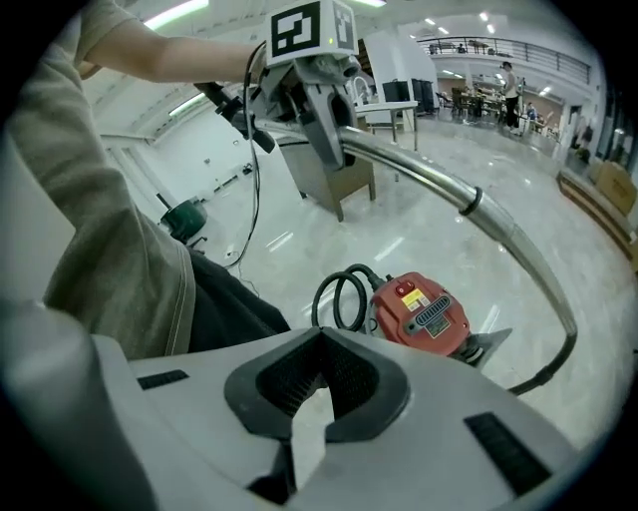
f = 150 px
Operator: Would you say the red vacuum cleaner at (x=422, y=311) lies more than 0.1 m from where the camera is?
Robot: Yes.
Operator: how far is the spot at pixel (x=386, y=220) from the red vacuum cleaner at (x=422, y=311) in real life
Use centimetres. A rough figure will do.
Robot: 99 cm.
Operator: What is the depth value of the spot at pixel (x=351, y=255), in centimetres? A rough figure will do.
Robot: 104 cm.
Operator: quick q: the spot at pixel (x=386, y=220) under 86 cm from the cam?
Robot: No.
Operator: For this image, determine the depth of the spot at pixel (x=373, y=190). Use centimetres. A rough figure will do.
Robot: 131 cm.
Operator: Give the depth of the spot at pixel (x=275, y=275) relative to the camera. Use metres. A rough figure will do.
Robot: 1.12 m.
